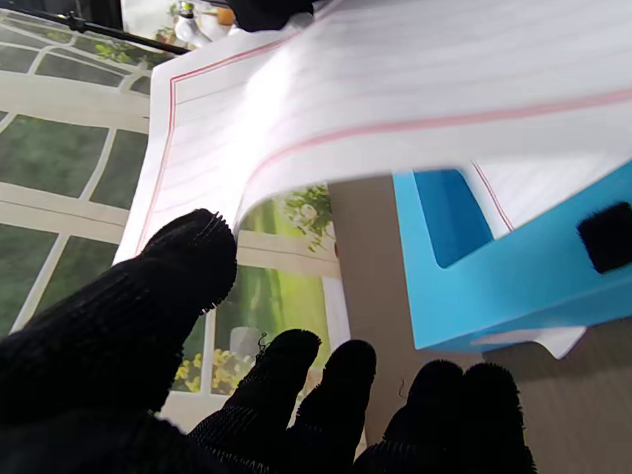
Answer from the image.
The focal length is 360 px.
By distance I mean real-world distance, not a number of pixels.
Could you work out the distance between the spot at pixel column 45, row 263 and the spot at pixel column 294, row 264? Looks like 13.5 in.
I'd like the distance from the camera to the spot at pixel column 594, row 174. Maybe 8.8 in.
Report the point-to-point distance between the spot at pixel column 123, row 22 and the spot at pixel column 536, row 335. Close to 102.9 in.
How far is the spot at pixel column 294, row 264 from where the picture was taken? The camera is 22.9 in from the spot at pixel column 294, row 264.
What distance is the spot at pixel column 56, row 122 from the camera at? Approximately 22.5 in.
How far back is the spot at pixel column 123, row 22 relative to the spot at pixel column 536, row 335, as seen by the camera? Something like 72.6 in.
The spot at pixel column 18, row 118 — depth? 21.3 in or so.
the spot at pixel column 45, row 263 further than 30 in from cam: Nope
